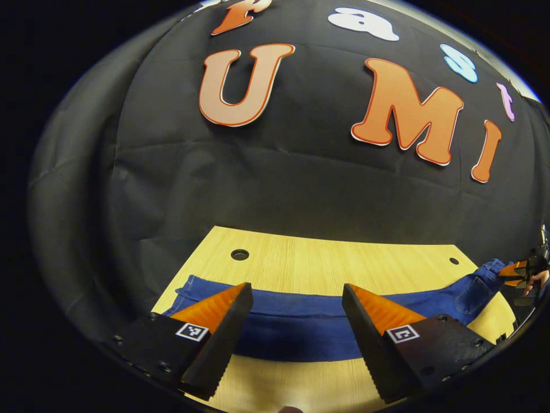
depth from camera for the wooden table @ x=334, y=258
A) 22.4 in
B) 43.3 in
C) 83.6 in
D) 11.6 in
A
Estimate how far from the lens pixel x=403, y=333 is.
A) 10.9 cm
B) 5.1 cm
B
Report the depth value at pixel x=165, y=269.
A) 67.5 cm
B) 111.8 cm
A
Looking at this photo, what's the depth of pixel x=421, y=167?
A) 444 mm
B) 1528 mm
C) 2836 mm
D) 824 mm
A
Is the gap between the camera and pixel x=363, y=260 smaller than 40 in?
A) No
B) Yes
B
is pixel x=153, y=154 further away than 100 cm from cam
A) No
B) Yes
A
